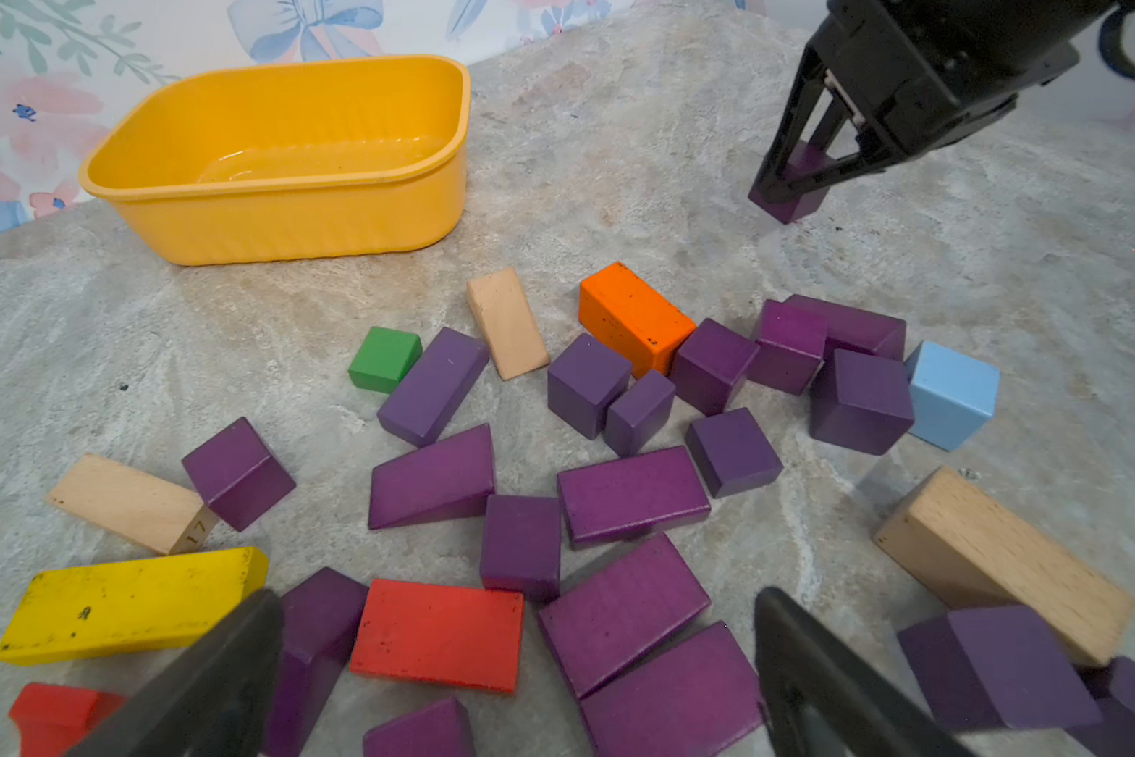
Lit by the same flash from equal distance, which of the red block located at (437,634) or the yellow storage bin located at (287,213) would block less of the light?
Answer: The red block.
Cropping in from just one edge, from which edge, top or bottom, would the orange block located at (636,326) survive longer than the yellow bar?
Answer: Bottom.
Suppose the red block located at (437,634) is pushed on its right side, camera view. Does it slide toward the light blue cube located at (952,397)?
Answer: No.
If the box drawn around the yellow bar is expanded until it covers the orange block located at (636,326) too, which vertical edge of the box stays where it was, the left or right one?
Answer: Left.
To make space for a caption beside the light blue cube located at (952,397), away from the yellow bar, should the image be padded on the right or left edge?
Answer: Right.
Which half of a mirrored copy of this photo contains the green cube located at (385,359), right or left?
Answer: Right.
